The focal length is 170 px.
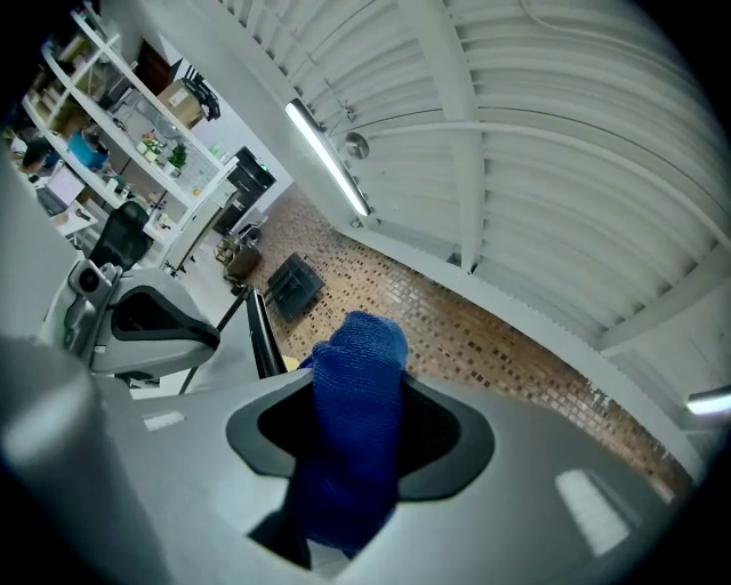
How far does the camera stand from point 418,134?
2.760 ft

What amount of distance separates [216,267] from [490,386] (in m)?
5.083

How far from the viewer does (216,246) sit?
3.706 metres

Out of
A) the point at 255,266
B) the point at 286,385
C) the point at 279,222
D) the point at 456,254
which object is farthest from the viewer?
the point at 279,222

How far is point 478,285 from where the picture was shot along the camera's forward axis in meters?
1.315

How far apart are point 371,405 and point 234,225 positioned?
629.4 centimetres

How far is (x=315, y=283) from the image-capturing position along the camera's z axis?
205.5cm

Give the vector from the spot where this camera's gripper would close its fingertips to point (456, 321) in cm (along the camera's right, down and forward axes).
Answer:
(77.5, 20.2, 118.2)

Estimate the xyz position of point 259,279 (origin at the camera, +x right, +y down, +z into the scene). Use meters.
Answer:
(-2.050, -0.218, 3.210)

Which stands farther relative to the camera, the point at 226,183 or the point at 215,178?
the point at 226,183

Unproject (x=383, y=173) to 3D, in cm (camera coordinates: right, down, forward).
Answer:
(20.2, -108.3, 142.0)

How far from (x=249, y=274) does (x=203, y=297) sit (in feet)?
4.464

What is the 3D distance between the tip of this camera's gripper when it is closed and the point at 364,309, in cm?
167.0

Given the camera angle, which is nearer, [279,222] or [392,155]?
[392,155]

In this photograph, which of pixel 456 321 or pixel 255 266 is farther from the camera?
pixel 255 266

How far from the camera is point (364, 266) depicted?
80.14 inches

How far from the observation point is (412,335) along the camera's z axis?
141.7 centimetres

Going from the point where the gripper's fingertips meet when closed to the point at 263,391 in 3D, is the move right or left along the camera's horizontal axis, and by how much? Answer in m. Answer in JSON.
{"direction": "left", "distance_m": 0.037}

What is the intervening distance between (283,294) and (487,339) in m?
2.252

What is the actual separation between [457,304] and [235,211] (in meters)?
6.059

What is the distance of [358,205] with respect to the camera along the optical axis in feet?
4.742

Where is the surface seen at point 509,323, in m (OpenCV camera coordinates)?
(1.121, 0.255, 1.061)

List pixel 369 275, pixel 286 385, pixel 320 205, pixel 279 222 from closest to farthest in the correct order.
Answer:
pixel 286 385 → pixel 369 275 → pixel 320 205 → pixel 279 222

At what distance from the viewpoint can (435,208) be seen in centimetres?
133.1

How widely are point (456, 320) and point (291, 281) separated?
193.4 cm

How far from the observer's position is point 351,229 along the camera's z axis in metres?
2.505

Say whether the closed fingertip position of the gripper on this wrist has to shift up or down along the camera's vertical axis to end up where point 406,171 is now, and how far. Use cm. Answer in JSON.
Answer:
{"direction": "up", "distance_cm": 100.8}
